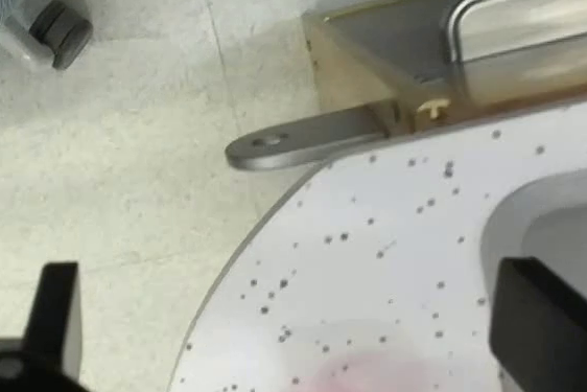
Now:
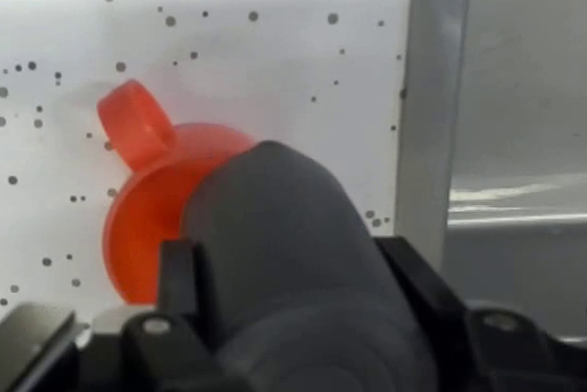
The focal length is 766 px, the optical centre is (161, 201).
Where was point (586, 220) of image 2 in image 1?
out of view
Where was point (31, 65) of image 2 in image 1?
[234, 386]
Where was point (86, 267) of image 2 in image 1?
out of view
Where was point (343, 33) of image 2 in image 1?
[448, 342]
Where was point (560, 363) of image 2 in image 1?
on the gripper
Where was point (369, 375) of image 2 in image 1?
out of view
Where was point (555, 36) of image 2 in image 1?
out of view
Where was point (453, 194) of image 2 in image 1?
out of view
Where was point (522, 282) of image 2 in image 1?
out of view
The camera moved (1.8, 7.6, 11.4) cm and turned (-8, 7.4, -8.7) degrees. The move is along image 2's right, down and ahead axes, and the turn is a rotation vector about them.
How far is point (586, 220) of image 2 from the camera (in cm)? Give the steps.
Same point in image 1: out of view, so can't triangulate
Depth by eye ≈ 31.1 cm
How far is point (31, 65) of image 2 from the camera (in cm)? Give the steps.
Same point in image 1: (234, 386)
Lens distortion: small
With the camera's turn undone = (234, 386) rotated by (8, -7.4, 8.7) degrees = (114, 277)
Disparity in y = 277 - 65 = 212 px
Pixels from centre = 277 - 201 = 76 px
Depth = (focal length · move down - pixels from centre · move ahead) / disparity = (766 · 7.6 - 76 · 11.4) / 212 = (5821.6 - 866.4) / 212 = 4955.2 / 212 = 23.4 cm
